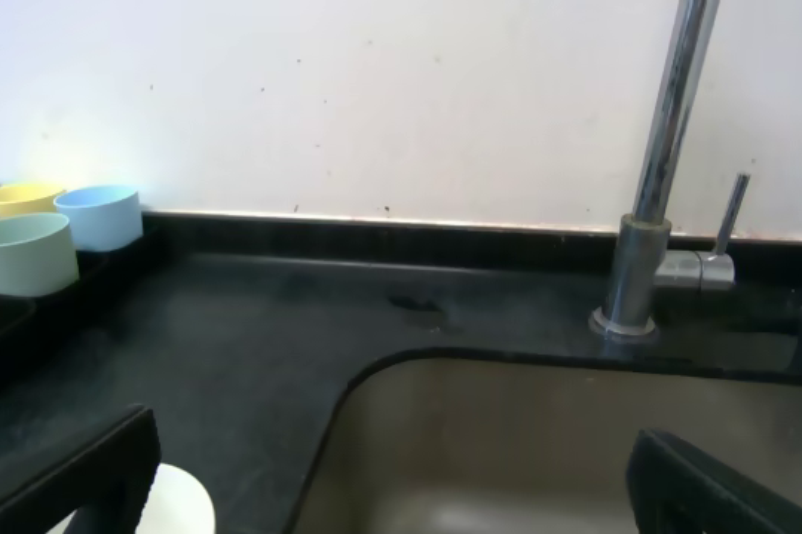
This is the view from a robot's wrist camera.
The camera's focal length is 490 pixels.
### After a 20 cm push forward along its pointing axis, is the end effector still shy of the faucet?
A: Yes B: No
A

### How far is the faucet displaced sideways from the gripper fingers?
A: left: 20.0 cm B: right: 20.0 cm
B

